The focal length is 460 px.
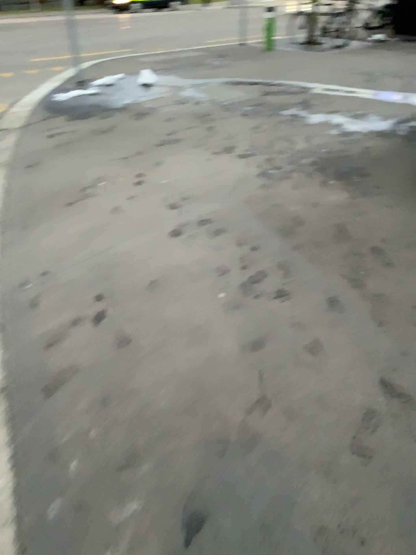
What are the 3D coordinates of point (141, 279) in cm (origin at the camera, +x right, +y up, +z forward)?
(-35, -4, 238)

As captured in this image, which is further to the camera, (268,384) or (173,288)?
(173,288)

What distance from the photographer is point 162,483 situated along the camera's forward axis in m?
1.43

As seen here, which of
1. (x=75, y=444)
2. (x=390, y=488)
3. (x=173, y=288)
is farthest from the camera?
(x=173, y=288)

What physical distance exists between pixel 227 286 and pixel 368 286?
0.71 metres

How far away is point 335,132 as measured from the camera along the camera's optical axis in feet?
15.1

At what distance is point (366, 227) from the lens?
2859 millimetres

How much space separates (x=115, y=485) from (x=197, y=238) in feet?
5.23

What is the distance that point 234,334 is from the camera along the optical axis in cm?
203

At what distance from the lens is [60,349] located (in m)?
1.96

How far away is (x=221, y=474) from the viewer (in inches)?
57.3

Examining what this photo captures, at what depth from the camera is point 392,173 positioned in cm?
366

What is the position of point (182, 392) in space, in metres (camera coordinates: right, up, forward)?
(-0.10, -0.46, 1.75)

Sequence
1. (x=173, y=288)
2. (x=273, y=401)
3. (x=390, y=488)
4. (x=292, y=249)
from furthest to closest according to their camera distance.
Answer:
(x=292, y=249)
(x=173, y=288)
(x=273, y=401)
(x=390, y=488)

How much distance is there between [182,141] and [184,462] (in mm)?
3448

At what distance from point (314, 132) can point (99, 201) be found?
2479 millimetres

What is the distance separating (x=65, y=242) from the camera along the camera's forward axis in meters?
2.73

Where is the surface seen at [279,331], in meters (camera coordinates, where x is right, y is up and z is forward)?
(0.32, -0.27, 2.03)

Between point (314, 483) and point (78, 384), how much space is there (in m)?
0.94

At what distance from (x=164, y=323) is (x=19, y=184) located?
6.95ft

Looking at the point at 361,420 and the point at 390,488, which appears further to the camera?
the point at 361,420

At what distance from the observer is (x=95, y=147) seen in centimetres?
423

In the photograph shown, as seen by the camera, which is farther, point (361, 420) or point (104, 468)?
point (361, 420)
